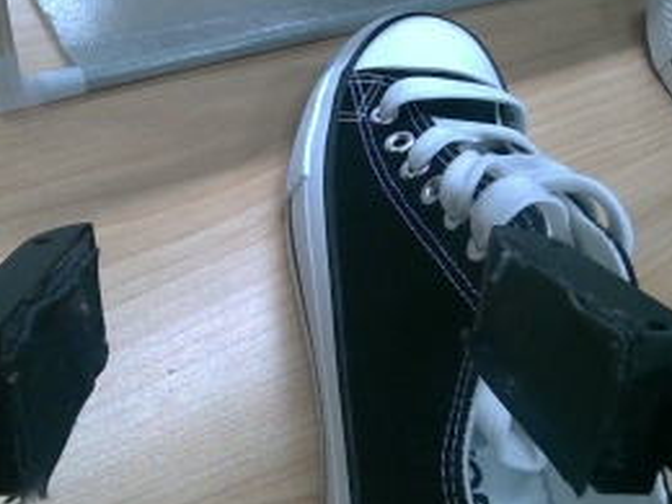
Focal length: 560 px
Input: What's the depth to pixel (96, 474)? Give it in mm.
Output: That's 147 millimetres.
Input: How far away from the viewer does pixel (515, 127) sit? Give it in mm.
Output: I'd estimate 203 millimetres.
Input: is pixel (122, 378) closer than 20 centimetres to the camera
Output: Yes
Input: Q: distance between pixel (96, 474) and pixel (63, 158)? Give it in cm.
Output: Roughly 11.6 centimetres in a straight line.
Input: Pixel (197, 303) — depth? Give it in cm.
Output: Around 18.5 centimetres.
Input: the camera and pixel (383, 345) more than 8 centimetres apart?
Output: Yes
